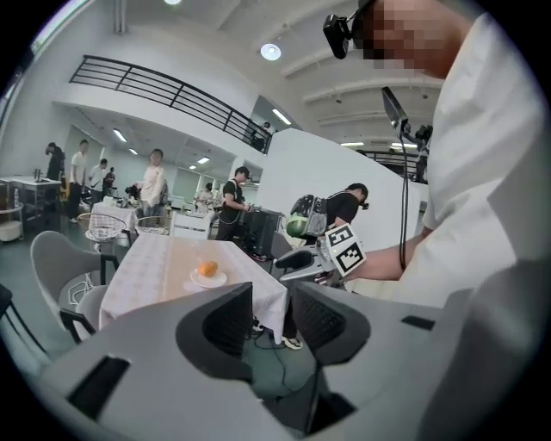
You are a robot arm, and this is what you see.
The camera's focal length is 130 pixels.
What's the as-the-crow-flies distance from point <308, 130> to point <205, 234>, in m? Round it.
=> It comes to 6.05 m.
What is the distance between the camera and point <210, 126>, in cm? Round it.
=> Estimated at 262 cm.
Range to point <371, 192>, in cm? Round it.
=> Looks like 187 cm.
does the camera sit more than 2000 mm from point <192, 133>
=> yes
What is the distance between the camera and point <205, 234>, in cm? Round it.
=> 121 cm.
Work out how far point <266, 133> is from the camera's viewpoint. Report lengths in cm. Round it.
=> Roughly 392 cm from the viewpoint.
